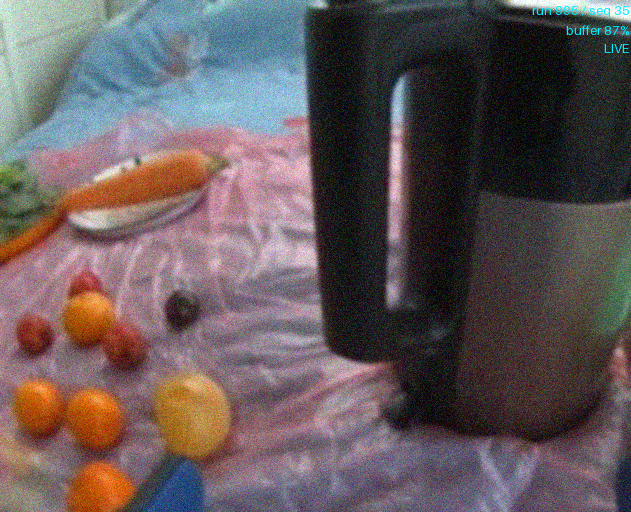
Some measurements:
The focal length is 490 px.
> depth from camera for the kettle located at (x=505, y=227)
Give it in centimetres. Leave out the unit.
18.9
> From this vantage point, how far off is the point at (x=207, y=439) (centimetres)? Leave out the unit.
26.5
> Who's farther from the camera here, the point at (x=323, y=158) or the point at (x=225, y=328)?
point at (x=225, y=328)
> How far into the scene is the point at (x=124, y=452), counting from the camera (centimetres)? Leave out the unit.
27.9
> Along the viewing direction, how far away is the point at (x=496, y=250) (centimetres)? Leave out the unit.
19.6
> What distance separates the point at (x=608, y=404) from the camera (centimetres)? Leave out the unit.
25.9
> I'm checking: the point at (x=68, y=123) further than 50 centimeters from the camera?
yes
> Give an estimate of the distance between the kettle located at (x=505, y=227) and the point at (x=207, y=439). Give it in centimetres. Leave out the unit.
19.9
